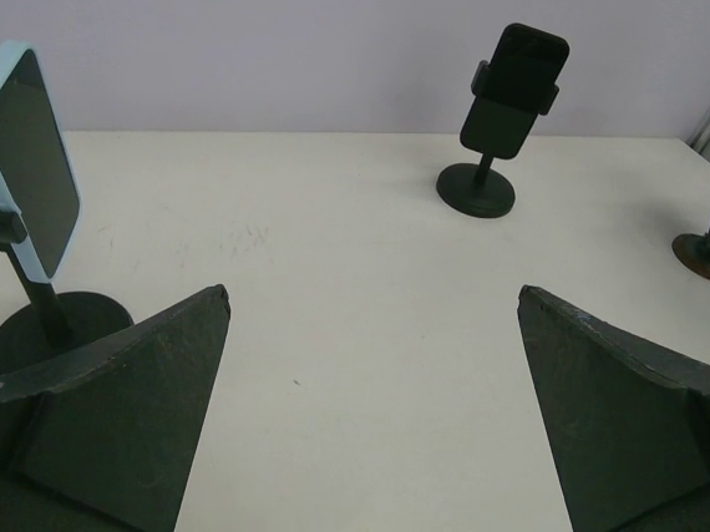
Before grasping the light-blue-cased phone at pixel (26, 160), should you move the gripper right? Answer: no
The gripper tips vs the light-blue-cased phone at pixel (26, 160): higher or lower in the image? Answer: lower
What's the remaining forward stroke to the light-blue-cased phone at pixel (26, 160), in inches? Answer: 5.2 inches
